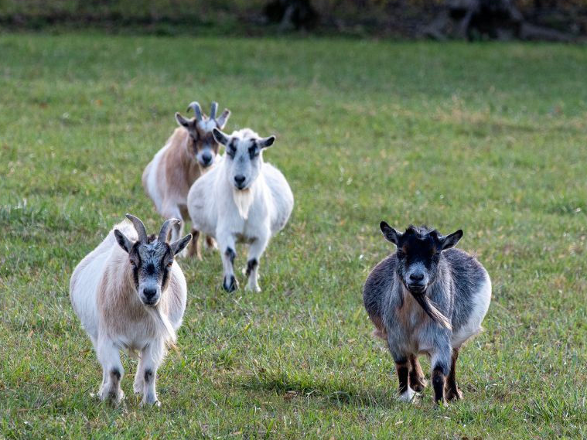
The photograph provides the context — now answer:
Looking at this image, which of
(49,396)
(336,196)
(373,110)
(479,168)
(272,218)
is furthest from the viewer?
(373,110)

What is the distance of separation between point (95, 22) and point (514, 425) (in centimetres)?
4535

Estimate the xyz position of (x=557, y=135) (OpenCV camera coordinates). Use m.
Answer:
(4.48, -1.43, 33.65)

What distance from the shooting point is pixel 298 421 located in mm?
11234

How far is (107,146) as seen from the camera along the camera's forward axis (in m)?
27.6

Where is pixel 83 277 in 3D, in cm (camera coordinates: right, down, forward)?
(-136, 38, 1284)

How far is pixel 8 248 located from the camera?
58.4 ft

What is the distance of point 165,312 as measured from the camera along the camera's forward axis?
11.8m

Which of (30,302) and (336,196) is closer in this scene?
(30,302)

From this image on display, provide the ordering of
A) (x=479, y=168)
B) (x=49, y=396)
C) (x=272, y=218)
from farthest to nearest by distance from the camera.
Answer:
(x=479, y=168) > (x=272, y=218) > (x=49, y=396)

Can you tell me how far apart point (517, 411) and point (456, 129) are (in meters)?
22.2

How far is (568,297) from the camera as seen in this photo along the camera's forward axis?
56.2 feet

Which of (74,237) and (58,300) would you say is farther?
(74,237)

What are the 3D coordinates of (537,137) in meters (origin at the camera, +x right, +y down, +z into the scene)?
(4.08, -1.38, 33.15)

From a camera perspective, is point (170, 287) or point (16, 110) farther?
point (16, 110)

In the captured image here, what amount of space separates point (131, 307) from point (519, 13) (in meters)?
50.7

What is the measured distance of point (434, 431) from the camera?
11062 millimetres

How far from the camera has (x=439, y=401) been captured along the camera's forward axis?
11866mm

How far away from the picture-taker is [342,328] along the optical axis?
15.0 m

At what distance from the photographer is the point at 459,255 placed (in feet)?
43.1

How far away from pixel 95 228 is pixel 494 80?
87.5 ft

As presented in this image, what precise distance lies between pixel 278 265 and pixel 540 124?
1747 centimetres

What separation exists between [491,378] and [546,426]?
5.98 feet
